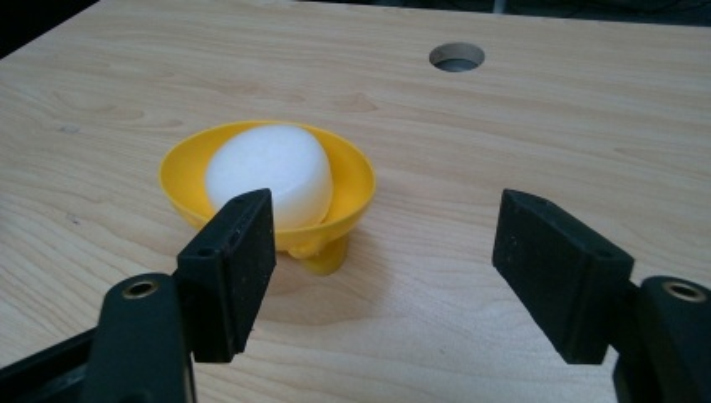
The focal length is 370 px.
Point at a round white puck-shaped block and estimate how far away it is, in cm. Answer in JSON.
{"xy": [272, 157], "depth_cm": 18.5}
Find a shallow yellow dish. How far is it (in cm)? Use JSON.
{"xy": [317, 244], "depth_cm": 17.7}
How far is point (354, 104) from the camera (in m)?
0.31
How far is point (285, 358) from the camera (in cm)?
18.7
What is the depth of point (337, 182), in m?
0.20
